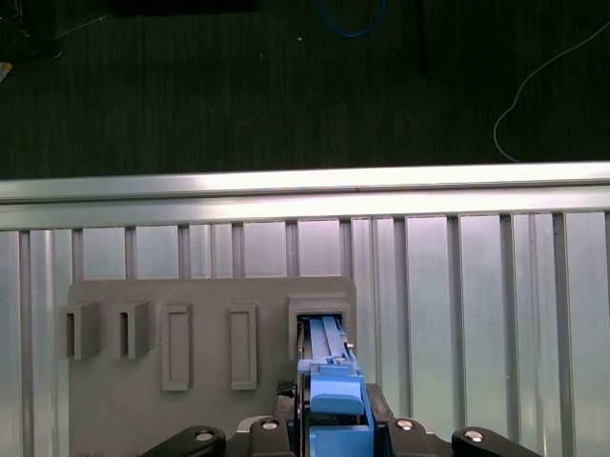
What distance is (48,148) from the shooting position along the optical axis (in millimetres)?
1103

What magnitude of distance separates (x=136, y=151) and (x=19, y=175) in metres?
0.353

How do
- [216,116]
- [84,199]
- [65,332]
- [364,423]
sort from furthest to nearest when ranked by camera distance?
[216,116] → [84,199] → [65,332] → [364,423]

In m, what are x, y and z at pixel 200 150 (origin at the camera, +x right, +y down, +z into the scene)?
(-0.309, -0.243, 1.110)

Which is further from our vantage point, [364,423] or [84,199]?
[84,199]

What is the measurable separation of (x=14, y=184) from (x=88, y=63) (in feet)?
3.445

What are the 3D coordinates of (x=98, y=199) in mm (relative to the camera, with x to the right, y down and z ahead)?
(-152, -25, 275)

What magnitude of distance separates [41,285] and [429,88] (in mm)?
1117

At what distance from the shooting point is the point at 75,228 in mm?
276

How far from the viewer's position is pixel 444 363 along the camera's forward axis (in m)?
0.277

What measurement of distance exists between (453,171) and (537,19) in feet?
3.920

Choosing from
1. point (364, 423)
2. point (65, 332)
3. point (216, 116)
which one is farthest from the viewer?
point (216, 116)

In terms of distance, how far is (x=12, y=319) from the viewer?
27.4 centimetres

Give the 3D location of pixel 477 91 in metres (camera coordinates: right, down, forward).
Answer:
(0.516, -0.423, 1.119)

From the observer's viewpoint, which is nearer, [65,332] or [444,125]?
[65,332]

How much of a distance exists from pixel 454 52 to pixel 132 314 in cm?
119.3

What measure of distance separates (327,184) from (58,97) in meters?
1.174

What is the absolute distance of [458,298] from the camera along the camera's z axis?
278 millimetres

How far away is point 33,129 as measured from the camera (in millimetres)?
1102

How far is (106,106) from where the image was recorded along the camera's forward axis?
1.108 m

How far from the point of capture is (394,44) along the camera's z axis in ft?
3.660

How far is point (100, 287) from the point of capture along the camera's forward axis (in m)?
0.265
